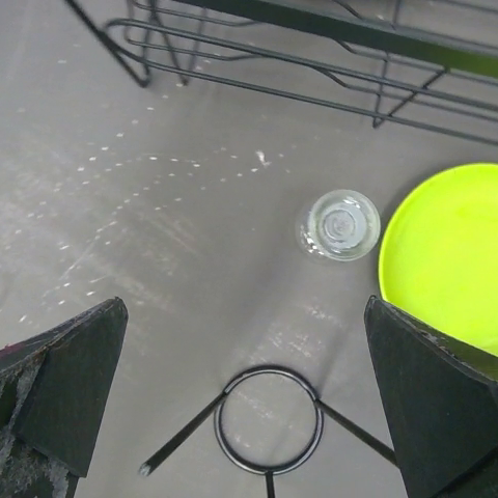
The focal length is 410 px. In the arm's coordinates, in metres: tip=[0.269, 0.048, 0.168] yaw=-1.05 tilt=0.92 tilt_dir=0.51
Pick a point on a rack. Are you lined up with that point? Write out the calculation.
Rack: at (481, 72)
Where the gripper would land if it went straight down: (244, 288)
Error right in the image ≈ 0.093 m
Error up in the image ≈ 0.093 m
Image right, in the arm's axes = (cos(yaw), sin(yaw)) = (cos(-1.05), sin(-1.05)) = (0.498, -0.867)
Image up, in the arm's axes = (-sin(yaw), cos(yaw)) = (0.867, 0.498)
Move = error right * image right + error up * image up = 0.093 * (0.498, -0.867) + 0.093 * (0.867, 0.498) = (0.127, -0.034) m
Target = tip + move = (0.269, 0.048) + (0.127, -0.034) = (0.396, 0.014) m
Length of the move = sqrt(0.127^2 + (-0.034)^2) = 0.131 m
Lined up (within 0.02 m)? 0.131 >= 0.02, so no
